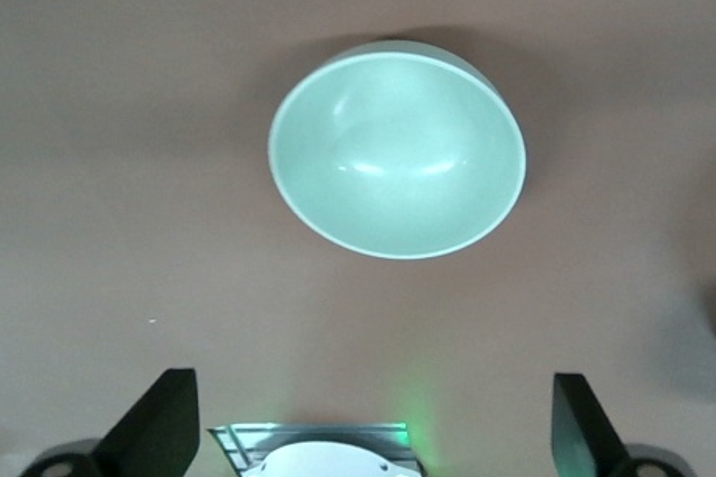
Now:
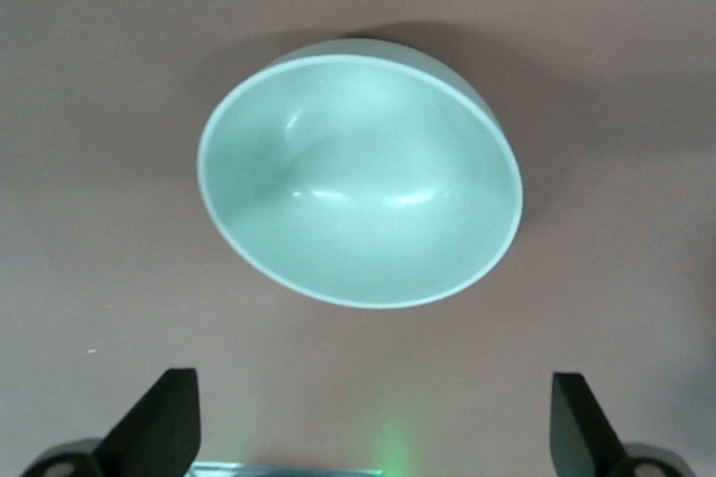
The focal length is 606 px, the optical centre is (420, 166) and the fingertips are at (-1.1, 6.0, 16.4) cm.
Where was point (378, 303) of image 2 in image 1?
[407, 254]
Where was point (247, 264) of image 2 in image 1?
[303, 226]
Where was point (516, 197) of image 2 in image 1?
[521, 162]
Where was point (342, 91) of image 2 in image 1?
[376, 83]
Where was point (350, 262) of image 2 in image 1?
[385, 222]
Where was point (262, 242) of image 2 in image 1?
[315, 208]
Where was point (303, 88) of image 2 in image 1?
[345, 82]
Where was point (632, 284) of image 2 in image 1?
[617, 237]
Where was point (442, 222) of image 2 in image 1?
[459, 186]
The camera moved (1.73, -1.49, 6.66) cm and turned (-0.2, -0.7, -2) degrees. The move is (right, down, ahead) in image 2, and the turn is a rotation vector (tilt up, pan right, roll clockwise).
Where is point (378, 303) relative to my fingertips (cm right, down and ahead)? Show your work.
Same point in image 1: (407, 254)
Lens distortion: small
With the camera's turn undone = (407, 254) rotated by (0.2, 0.7, 2) degrees = (411, 251)
Shift in y = 251 − 303 = -52 px
Pixels from centre = 251 − 166 = 85 px
Depth = (focal length × move down − pixels from centre × move ahead) ÷ shift = (606 × (-1.49) − 85 × 6.66) ÷ (-52) = (-902.94 − 566.1) ÷ (-52) = -1469.04 ÷ (-52) = 28.3 cm
Right of the camera = (x − centre x) × depth ÷ focal length = (378 − 420) × 28.3 ÷ 606 = -2.0 cm
Down from the camera = (y − centre y) × depth ÷ focal length = (303 − 166) × 28.3 ÷ 606 = 6.4 cm
From the fingertips = (right, down, depth) − fingertips = (-2.0, 6.4, 28.3) − (-1.1, 6.0, 16.4) = (-0.9, 0.4, 11.9) cm
Is that point where the fingertips would close? no
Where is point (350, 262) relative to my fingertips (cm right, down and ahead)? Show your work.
Same point in image 1: (385, 222)
Lens distortion: small
With the camera's turn undone = (385, 222) rotated by (0.2, 0.7, 2) degrees = (391, 219)
Shift in y = 219 − 262 = -43 px
Pixels from centre = 219 − 166 = 53 px
Depth = (focal length × move down − pixels from centre × move ahead) ÷ shift = (606 × (-1.49) − 53 × 6.66) ÷ (-43) = (-902.94 − 352.98) ÷ (-43) = -1255.92 ÷ (-43) = 29.2 cm
Right of the camera = (x − centre x) × depth ÷ focal length = (350 − 420) × 29.2 ÷ 606 = -3.4 cm
Down from the camera = (y − centre y) × depth ÷ focal length = (262 − 166) × 29.2 ÷ 606 = 4.6 cm
From the fingertips = (right, down, depth) − fingertips = (-3.4, 4.6, 29.2) − (-1.1, 6.0, 16.4) = (-2.3, -1.4, 12.8) cm
Is that point where the fingertips would close? no
